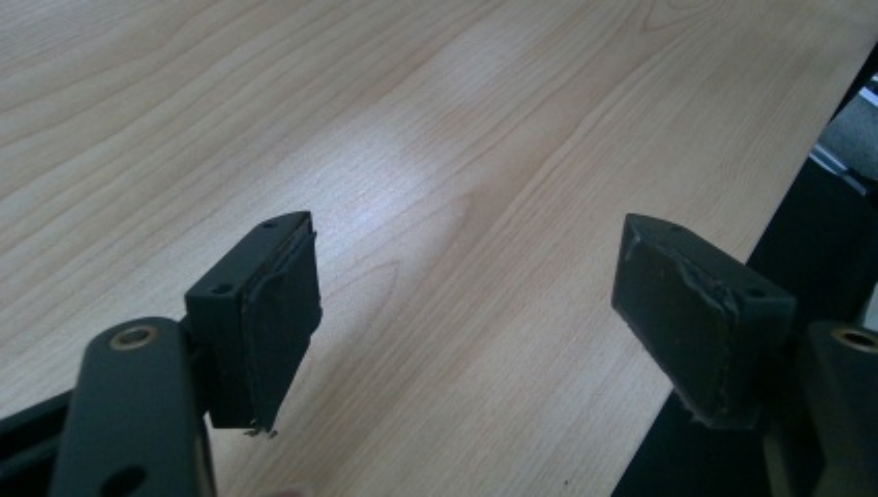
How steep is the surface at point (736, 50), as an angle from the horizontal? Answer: 0 deg
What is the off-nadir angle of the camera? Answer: 24 deg
